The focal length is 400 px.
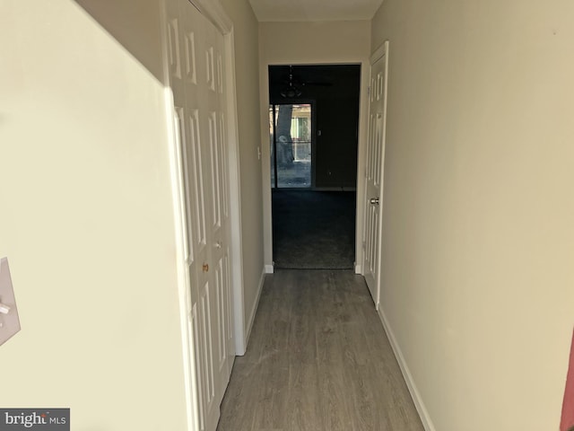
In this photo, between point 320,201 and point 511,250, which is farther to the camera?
point 320,201

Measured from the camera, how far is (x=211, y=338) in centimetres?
190

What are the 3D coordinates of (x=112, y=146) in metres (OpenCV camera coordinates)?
(-0.42, -0.17, 0.96)

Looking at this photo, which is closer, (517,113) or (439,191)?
(517,113)

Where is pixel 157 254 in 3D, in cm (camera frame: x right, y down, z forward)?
(-41, 12, 125)

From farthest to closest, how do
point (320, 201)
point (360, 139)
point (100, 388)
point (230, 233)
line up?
point (320, 201) > point (360, 139) > point (230, 233) > point (100, 388)

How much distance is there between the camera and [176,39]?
140 centimetres

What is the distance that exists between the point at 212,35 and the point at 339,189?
24.0ft

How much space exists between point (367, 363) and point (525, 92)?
1.96 meters

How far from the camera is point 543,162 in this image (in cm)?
104

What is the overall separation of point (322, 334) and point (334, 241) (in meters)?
2.38

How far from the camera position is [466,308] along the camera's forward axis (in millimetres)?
1534

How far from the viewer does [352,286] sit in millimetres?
3803

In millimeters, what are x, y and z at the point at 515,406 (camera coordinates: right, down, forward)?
(685, 572, 1193)

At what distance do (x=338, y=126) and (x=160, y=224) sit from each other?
7770mm

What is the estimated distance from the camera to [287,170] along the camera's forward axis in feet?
30.6

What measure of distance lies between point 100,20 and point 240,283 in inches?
75.1

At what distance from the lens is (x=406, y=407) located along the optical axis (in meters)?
2.18

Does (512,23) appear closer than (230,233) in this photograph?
Yes

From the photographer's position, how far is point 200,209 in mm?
1714

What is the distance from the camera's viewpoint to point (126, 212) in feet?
3.39

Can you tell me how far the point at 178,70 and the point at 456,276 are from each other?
4.41 feet

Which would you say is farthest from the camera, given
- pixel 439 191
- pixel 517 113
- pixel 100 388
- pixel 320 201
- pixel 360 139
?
pixel 320 201
